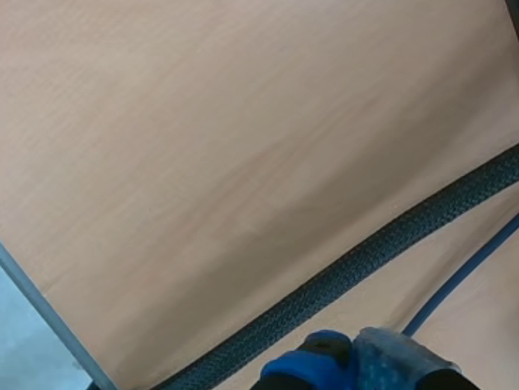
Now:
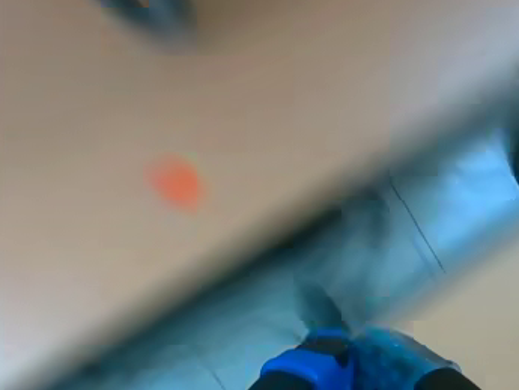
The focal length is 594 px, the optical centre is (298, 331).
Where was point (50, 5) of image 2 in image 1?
out of view
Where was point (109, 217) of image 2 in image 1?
out of view
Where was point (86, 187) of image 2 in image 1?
out of view
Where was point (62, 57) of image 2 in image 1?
out of view
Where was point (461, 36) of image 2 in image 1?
out of view
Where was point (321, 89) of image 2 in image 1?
out of view
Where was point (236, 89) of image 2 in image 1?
out of view
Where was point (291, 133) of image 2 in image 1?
out of view
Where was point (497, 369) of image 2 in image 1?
out of view
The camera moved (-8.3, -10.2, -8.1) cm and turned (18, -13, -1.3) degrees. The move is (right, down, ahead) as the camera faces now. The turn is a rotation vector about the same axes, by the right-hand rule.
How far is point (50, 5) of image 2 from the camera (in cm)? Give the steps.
Same point in image 1: out of view, so can't triangulate
Depth ≈ 31.7 cm
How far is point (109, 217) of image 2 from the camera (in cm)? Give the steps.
Same point in image 1: out of view, so can't triangulate
Depth ≈ 34.4 cm
